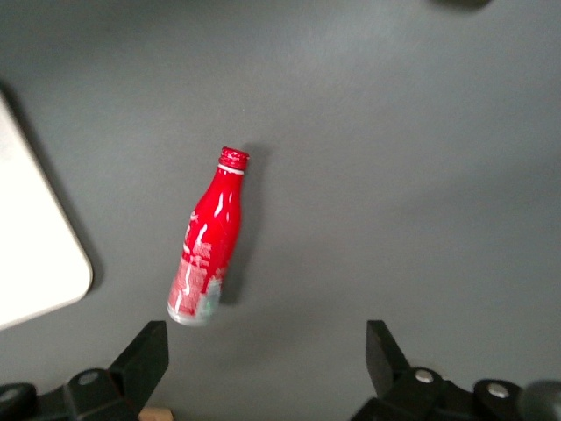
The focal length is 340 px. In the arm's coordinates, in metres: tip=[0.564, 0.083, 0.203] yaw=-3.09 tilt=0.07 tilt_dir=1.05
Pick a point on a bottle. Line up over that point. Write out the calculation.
Bottle: pixel (209, 241)
Going straight down, the gripper lands at: (283, 223)
Gap right in the image ≈ -0.068 m
Gap up in the image ≈ -0.005 m
Image right, in the arm's axes = (cos(yaw), sin(yaw)) = (cos(-3.09), sin(-3.09)) = (-0.999, -0.052)
Image up, in the arm's axes = (-sin(yaw), cos(yaw)) = (0.052, -0.999)
Move = gap right · image right + gap up · image up = -0.068 · (-0.999, -0.052) + (-0.005) · (0.052, -0.999) = (0.068, 0.009) m
Target = tip + move = (0.564, 0.083) + (0.068, 0.009) = (0.632, 0.092) m
Distance to move = √(0.068² + 0.009²) = 0.069 m
Lined up before the move (within 0.02 m)? 0.069 ≥ 0.02, so no
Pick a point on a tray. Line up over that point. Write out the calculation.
Tray: pixel (31, 254)
Going straight down, the gripper lands at: (283, 223)
Gap right in the image ≈ -0.288 m
Gap up in the image ≈ -0.034 m
Image right, in the arm's axes = (cos(yaw), sin(yaw)) = (cos(-3.09), sin(-3.09)) = (-0.999, -0.052)
Image up, in the arm's axes = (-sin(yaw), cos(yaw)) = (0.052, -0.999)
Move = gap right · image right + gap up · image up = -0.288 · (-0.999, -0.052) + (-0.034) · (0.052, -0.999) = (0.286, 0.049) m
Target = tip + move = (0.564, 0.083) + (0.286, 0.049) = (0.850, 0.132) m
Distance to move = √(0.286² + 0.049²) = 0.290 m
Lined up before the move (within 0.02 m)? 0.290 ≥ 0.02, so no
